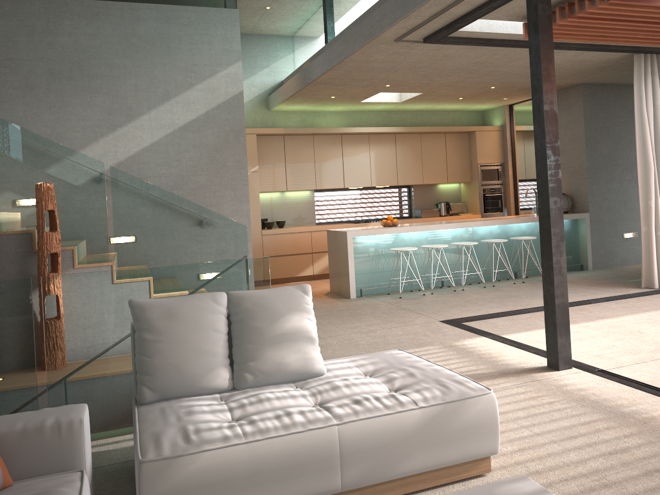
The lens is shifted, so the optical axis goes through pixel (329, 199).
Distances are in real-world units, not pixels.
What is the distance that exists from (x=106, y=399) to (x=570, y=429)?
2628 mm

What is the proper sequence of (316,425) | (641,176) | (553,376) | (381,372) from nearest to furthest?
(316,425), (381,372), (553,376), (641,176)

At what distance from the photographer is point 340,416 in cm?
240

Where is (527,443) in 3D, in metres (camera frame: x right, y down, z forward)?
(1.02, 1.26, 2.95)

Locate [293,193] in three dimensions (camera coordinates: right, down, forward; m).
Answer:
(-0.65, -0.11, 10.11)

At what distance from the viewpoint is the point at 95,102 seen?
6.56m

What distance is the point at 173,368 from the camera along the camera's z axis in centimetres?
274

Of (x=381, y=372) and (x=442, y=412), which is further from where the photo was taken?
(x=381, y=372)

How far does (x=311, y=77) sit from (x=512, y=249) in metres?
3.99

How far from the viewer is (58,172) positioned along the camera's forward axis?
521 centimetres

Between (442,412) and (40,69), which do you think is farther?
(40,69)

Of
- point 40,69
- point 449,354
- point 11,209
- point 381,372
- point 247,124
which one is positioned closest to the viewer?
point 381,372

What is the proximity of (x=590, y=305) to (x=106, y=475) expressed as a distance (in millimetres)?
5388

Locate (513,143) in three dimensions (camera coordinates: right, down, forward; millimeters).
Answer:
(3482, -1069, 10817)

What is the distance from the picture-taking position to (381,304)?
7.06 m

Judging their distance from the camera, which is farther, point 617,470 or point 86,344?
point 86,344

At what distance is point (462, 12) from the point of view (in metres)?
5.16

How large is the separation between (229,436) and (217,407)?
0.39m

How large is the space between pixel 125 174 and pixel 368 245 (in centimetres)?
360

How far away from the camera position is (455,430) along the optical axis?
8.31 feet

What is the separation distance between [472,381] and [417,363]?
41 cm

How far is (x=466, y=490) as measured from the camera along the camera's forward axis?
2.04m

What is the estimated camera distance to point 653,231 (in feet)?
23.1
